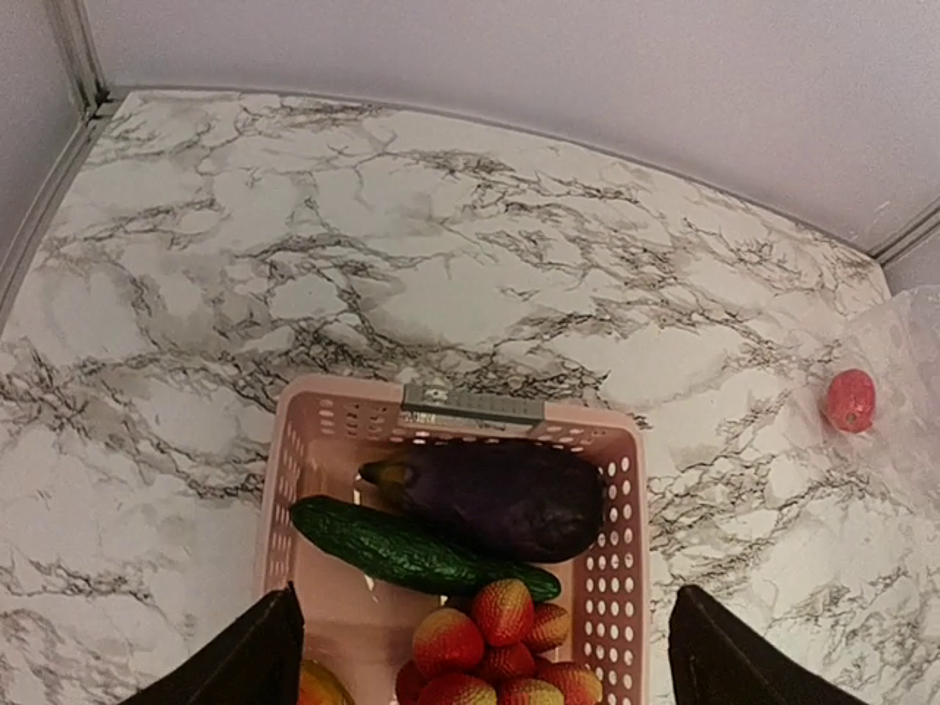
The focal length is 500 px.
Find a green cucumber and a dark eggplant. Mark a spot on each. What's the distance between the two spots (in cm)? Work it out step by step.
Green cucumber: pixel (398, 544), depth ≈ 26.6 cm
Dark eggplant: pixel (498, 497), depth ≈ 27.1 cm
Difference in the image plane ≈ 6.3 cm
Depth difference = 27.1 - 26.6 = 0.5 cm
Distance = sqrt(difference in the image plane^2 + depth difference^2) = sqrt(6.3^2 + 0.5^2) = 6.3 cm
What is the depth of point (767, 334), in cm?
47.9
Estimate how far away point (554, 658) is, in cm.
29.3
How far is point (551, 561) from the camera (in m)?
0.281
